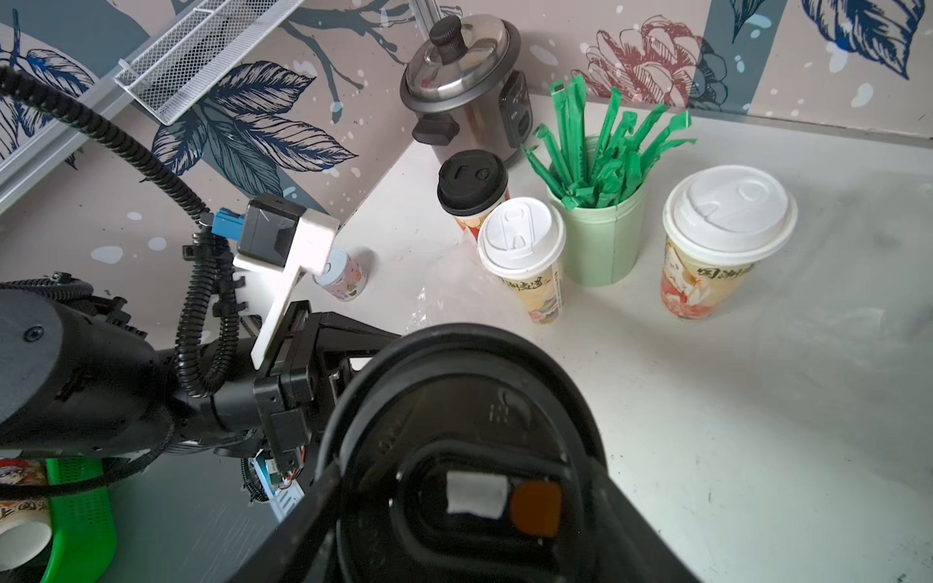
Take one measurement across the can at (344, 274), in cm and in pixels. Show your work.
True span ≈ 7.2 cm
Opposite edges: (329, 293), (356, 260)
Span in the image = sqrt((356 - 329)^2 + (293 - 260)^2) = 43 px
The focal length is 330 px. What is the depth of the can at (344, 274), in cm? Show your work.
Distance = focal length * true span / span in the image = 330 * 7.2 / 43 = 55.3 cm
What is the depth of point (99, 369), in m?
0.147
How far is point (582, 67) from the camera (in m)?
0.635
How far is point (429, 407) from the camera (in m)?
0.087
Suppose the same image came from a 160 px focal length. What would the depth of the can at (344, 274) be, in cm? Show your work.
Distance = focal length * true span / span in the image = 160 * 7.2 / 43 = 26.8 cm
